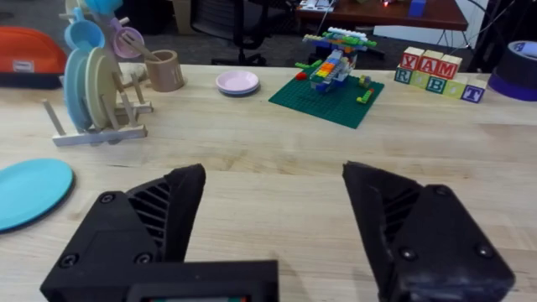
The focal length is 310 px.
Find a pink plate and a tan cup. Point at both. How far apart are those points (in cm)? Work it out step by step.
Pink plate: pixel (237, 80), depth: about 58.0 cm
Tan cup: pixel (164, 74), depth: about 54.5 cm
Gap across the image: about 12.6 cm
Depth gap = 58.0 - 54.5 = 3.5 cm
Straight-line distance = sqrt(gap across the image^2 + depth gap^2) = sqrt(12.6^2 + 3.5^2) = 13.1 cm
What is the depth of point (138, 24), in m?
3.021
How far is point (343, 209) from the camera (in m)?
0.357
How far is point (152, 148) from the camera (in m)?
0.442
